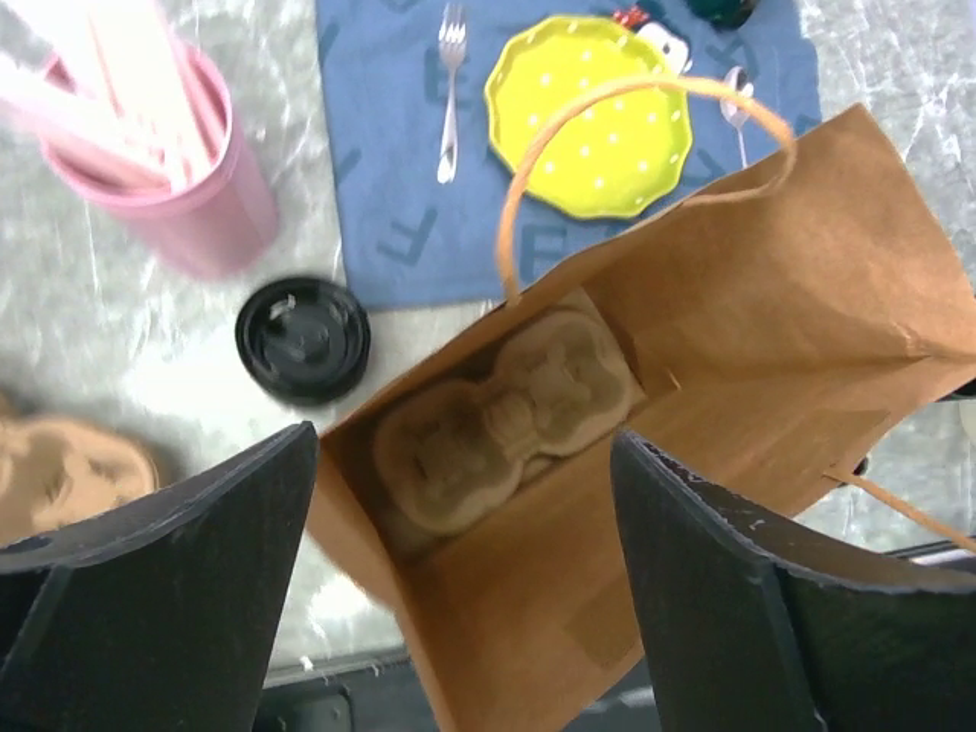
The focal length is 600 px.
- Is the bag at <784, 324> positioned to the left or right of the gripper in this frame?
- For alignment with the bag at <784, 324>, the direction of travel is right.
- Please report the distance between the lens and the bag at <784, 324>.
- The z-distance from the camera to the bag at <784, 324> is 321 mm.
